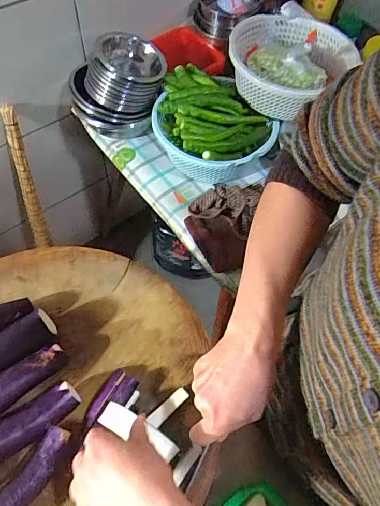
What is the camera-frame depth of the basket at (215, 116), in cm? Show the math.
Edges: (166, 74), (260, 157)
Real size across the view: about 28.3 cm
Size in the image = sqrt((260 - 166)^2 + (157 - 74)^2) = 125 px
Focal length: about 400 px
Depth = focal length * real size / size in the image = 400 * 28.3 / 125 = 90.6 cm
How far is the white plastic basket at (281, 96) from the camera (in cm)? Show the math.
Edges: (229, 57), (360, 57)
Real size across the view: about 29.0 cm
Size in the image = 360 - 229 = 131 px
Depth = focal length * real size / size in the image = 400 * 29.0 / 131 = 88.5 cm
